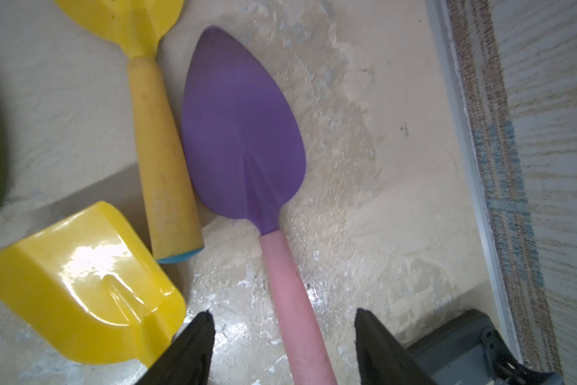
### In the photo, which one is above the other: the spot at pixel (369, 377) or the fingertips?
In the photo, the fingertips are above the spot at pixel (369, 377).

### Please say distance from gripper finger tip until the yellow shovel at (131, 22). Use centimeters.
Distance is 17 cm.

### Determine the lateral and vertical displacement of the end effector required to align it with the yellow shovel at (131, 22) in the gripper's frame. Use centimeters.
Aligning the claw with the yellow shovel at (131, 22) in the gripper frame takes 9 cm to the left and 11 cm up.

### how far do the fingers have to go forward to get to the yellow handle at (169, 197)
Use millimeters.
Roughly 43 mm ahead of the tips.

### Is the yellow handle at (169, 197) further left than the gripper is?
Yes.

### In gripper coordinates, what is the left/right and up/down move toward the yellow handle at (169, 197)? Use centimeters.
Move 6 cm to the left and 4 cm up.

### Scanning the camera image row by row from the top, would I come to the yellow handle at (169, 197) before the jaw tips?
Yes.

